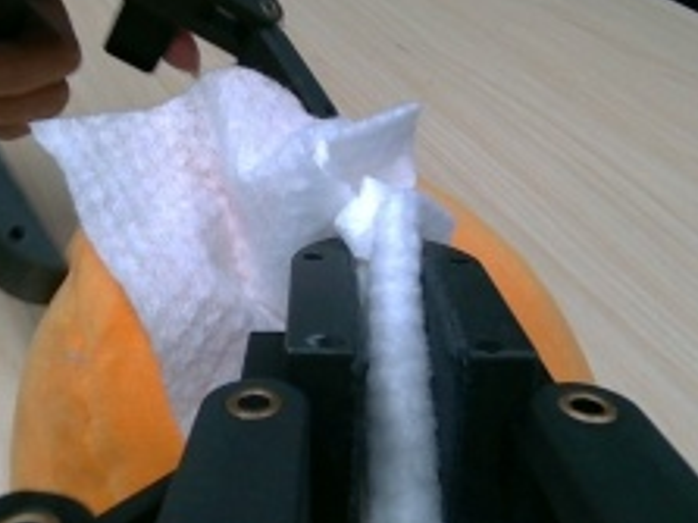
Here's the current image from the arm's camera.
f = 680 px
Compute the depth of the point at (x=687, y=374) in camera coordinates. About 0.261 meters from the camera.
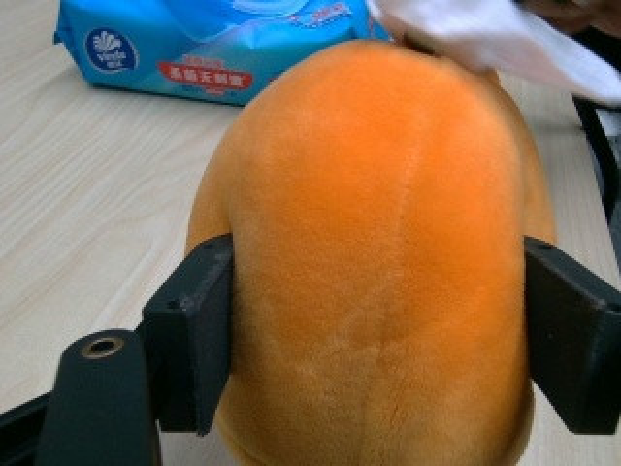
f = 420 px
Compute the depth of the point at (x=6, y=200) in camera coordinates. About 0.229 meters from the camera.
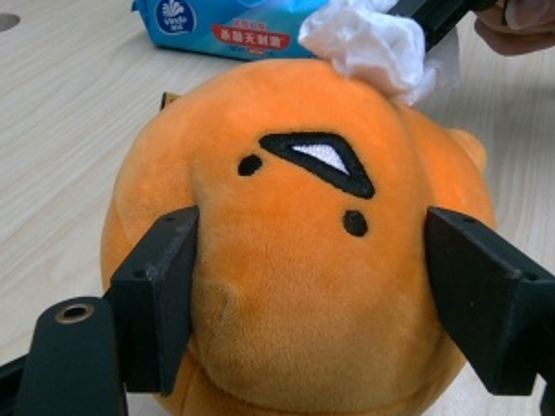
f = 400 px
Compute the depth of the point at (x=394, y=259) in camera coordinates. About 0.087 meters from the camera.
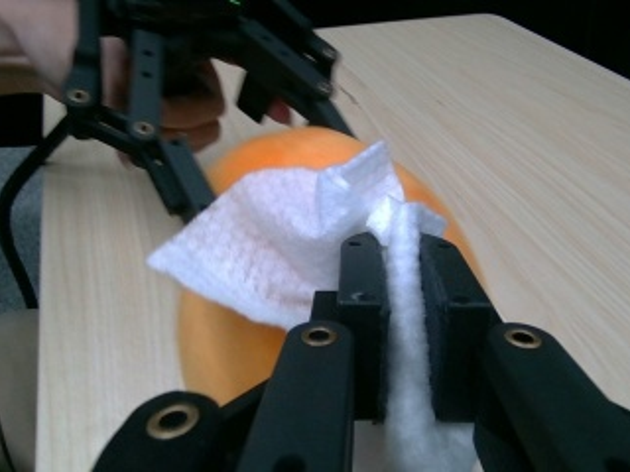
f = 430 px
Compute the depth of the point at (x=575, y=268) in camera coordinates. About 0.259 meters from the camera.
